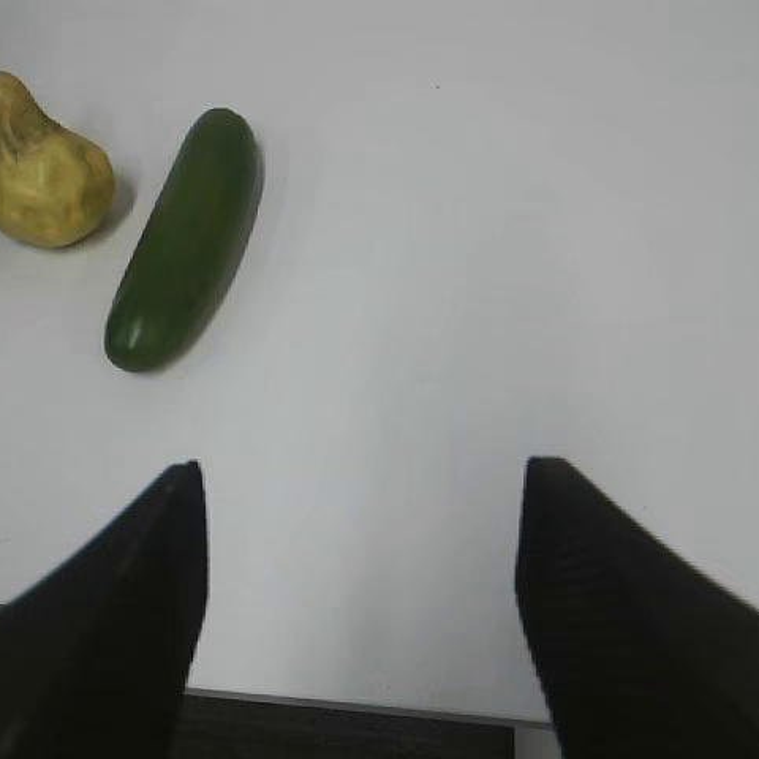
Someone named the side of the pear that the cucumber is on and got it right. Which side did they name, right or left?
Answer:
right
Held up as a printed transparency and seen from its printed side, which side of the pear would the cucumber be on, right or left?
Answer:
right
